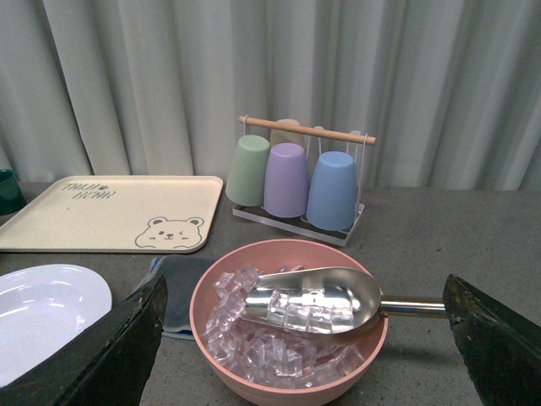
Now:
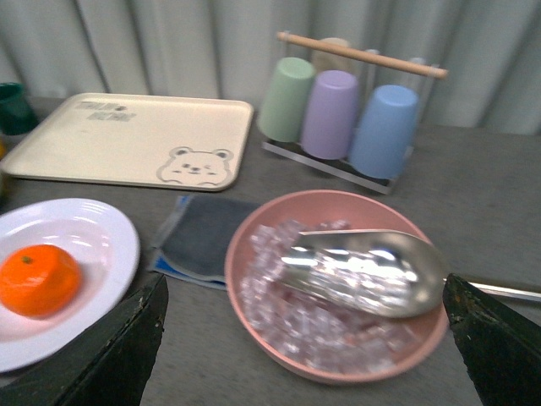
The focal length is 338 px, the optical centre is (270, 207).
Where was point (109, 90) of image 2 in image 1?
[94, 172]
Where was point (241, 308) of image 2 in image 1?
[205, 346]
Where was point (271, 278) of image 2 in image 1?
[233, 319]
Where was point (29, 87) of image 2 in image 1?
[19, 173]
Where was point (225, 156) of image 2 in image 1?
[197, 222]
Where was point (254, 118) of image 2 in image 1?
[223, 189]
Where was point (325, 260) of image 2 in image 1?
[280, 297]
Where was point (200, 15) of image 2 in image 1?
[175, 107]
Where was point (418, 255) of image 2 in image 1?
[361, 285]
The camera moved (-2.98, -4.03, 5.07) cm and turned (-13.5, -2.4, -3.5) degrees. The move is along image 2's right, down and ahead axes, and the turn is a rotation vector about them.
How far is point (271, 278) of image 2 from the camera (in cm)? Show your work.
Match in image 1: (233, 319)
Lens distortion: small
Without the rotation = (233, 319) rotated by (13.5, 2.4, 3.5) degrees = (245, 233)
Disparity in y = 233 - 278 = -45 px
Pixels from centre = 233 - 207 = 26 px
Depth = (focal length · move down - pixels from centre · move ahead) / disparity = (338 · (-4.03) - 26 · 5.07) / (-45) = (-1362.14 - 131.82) / (-45) = -1493.96 / (-45) = 33.2 cm
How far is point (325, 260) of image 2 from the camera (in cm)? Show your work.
Match in image 1: (280, 297)
Lens distortion: small
Without the rotation = (280, 297) rotated by (13.5, 2.4, 3.5) degrees = (291, 216)
Disparity in y = 216 - 260 = -44 px
Pixels from centre = 216 - 207 = 9 px
Depth = (focal length · move down - pixels from centre · move ahead) / disparity = (338 · (-4.03) - 9 · 5.07) / (-44) = (-1362.14 - 45.63) / (-44) = -1407.77 / (-44) = 32.0 cm
